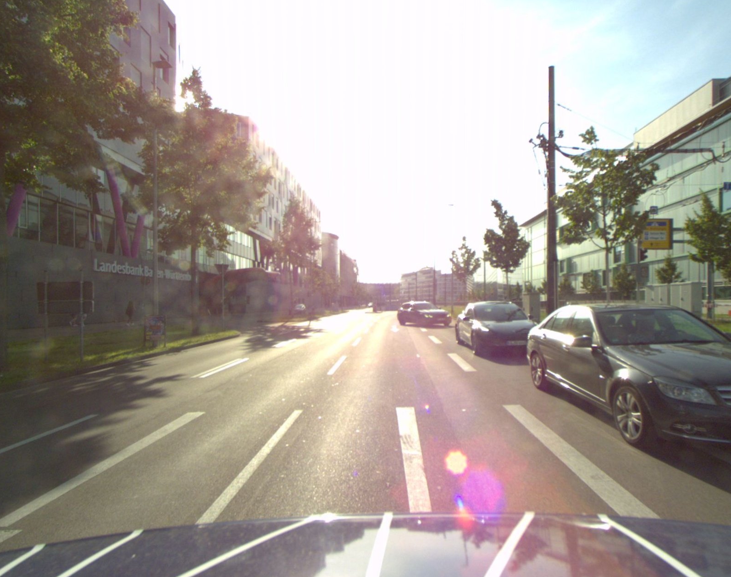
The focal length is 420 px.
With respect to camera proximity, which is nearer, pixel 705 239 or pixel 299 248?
pixel 705 239

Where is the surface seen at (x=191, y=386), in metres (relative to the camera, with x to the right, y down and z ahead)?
(-3.59, 2.07, 8.95)

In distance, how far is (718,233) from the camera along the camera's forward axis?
19.7 metres

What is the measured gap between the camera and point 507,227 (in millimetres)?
20776

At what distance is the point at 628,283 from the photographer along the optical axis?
185 feet

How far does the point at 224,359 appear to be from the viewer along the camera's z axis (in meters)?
13.2

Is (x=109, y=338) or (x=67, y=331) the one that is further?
(x=67, y=331)

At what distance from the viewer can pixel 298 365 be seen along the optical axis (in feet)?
36.7

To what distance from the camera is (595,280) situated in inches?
2955

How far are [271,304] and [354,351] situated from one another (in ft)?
190

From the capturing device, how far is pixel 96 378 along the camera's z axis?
10.3 m

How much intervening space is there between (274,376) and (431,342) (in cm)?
785

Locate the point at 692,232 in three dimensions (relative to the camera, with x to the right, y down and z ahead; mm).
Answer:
(16918, -2862, 20562)

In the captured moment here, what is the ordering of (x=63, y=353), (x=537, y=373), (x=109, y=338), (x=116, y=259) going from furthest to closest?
(x=116, y=259)
(x=109, y=338)
(x=63, y=353)
(x=537, y=373)

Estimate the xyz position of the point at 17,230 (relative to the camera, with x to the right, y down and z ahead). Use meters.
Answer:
(-19.73, -3.28, 25.33)

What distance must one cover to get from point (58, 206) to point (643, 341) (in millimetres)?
33126

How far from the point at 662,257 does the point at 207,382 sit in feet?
213

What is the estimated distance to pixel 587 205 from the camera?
1180cm

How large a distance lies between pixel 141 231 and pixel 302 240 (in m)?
12.7

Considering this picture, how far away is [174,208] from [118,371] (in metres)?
10.6

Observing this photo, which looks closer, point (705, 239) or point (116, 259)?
point (705, 239)

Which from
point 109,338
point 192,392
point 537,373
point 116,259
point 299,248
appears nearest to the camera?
point 537,373

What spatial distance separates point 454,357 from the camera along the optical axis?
11.7 meters
